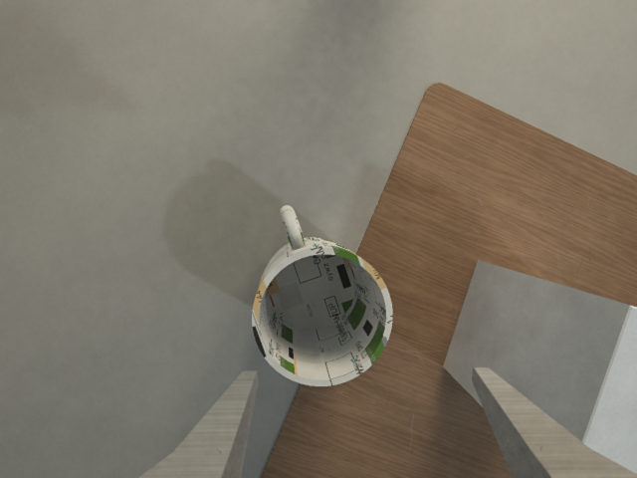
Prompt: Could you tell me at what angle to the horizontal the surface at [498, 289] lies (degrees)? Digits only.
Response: 90

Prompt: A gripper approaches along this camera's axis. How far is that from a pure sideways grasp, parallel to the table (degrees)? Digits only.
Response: 83

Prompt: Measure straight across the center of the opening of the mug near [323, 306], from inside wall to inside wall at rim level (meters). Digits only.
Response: 0.08

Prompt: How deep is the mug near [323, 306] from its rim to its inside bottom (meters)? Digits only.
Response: 0.10

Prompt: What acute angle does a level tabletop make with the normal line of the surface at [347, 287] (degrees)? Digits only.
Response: 90

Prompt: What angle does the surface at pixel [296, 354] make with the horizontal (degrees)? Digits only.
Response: 89

